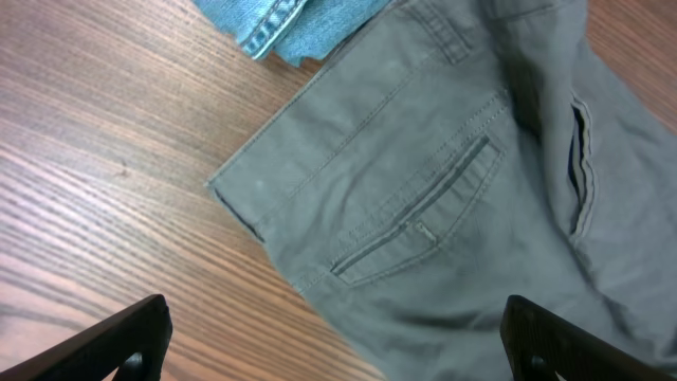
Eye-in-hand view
gripper tip distance to the cloth at (455, 180): 16.2cm.
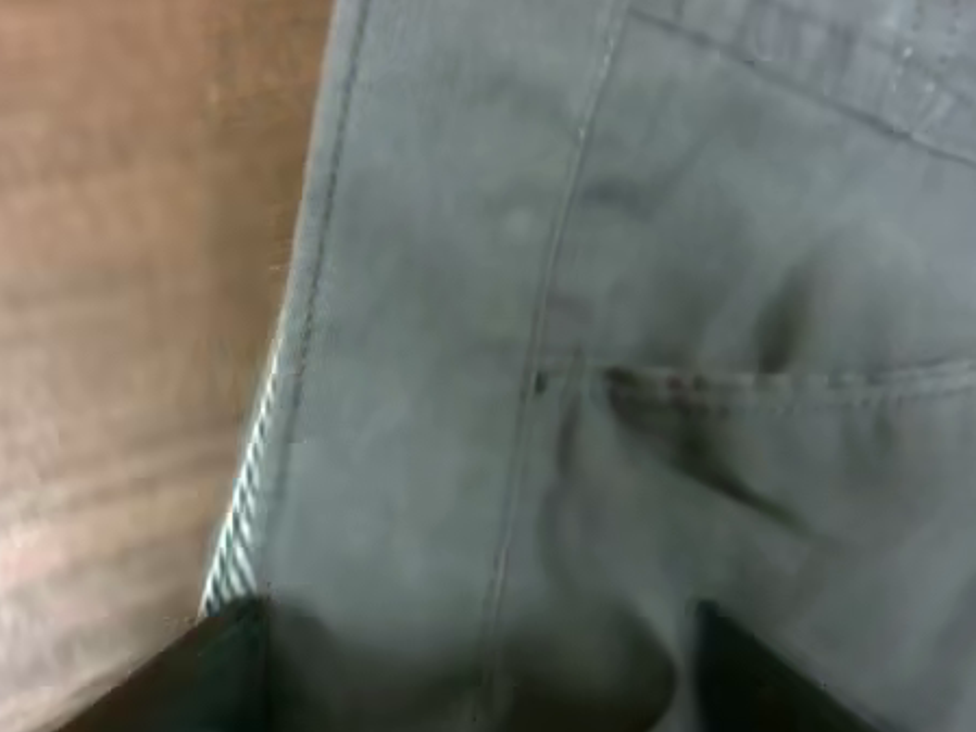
gripper tip distance to the cloth at (724, 331): 7.4cm.
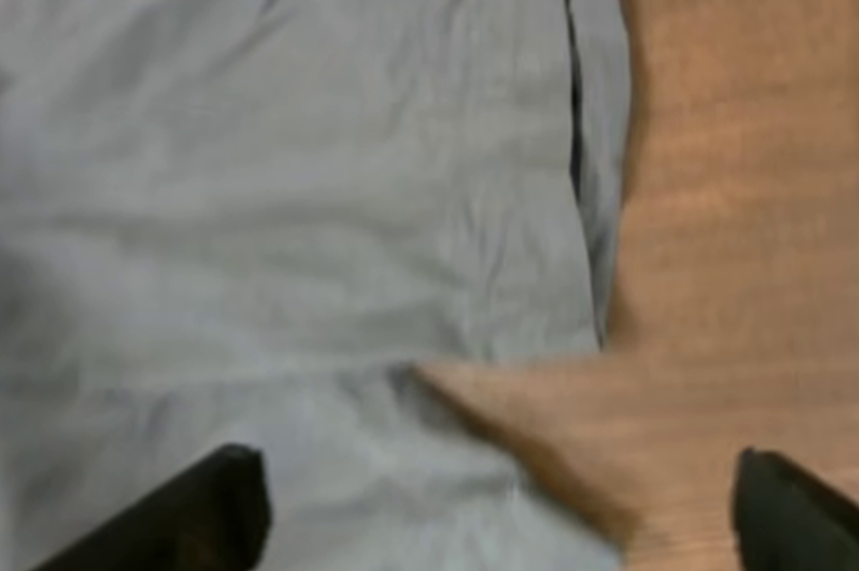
gripper tip distance to the grey cloth at (206, 119): 36.3cm.
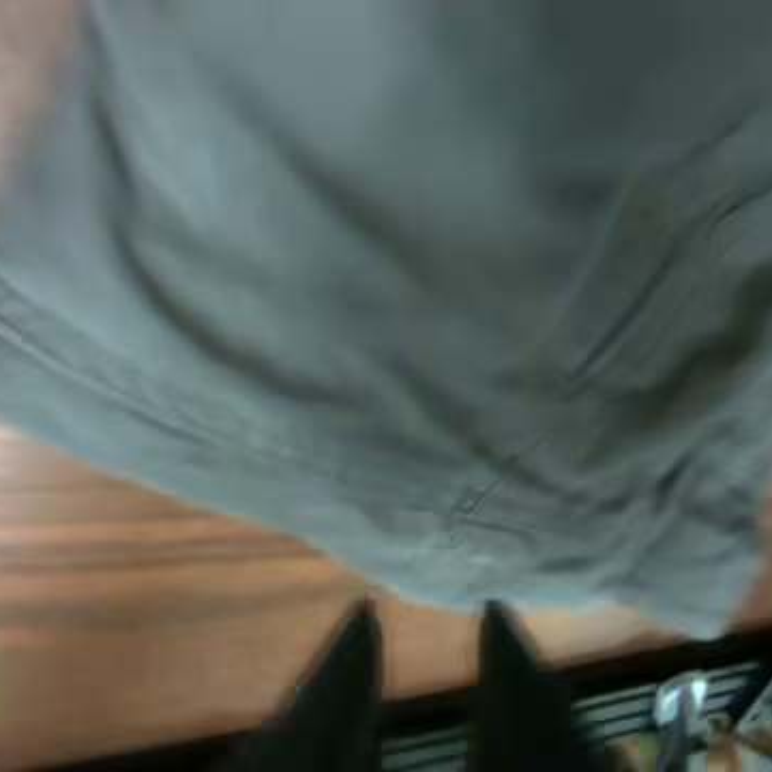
gripper tip distance to the cloth at (440, 271): 12.3cm.
